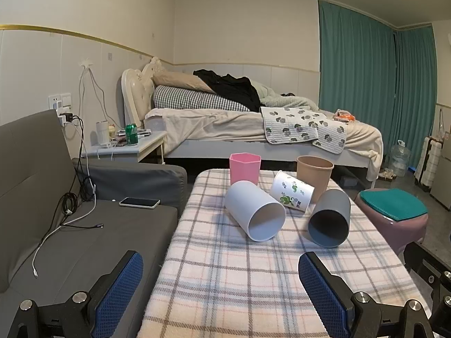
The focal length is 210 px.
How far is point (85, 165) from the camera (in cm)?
81.0
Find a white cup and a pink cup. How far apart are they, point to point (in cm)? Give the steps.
White cup: pixel (255, 210), depth ≈ 30.4 cm
Pink cup: pixel (244, 164), depth ≈ 40.0 cm
Gap across the image ≈ 8.2 cm
Depth gap = 40.0 - 30.4 = 9.6 cm
Straight-line distance = sqrt(gap across the image^2 + depth gap^2) = sqrt(8.2^2 + 9.6^2) = 12.6 cm
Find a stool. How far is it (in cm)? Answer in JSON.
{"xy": [397, 214], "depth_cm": 47.3}
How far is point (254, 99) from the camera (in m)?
1.640
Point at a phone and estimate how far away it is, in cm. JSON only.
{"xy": [140, 203], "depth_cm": 82.3}
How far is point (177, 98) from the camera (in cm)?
157.9
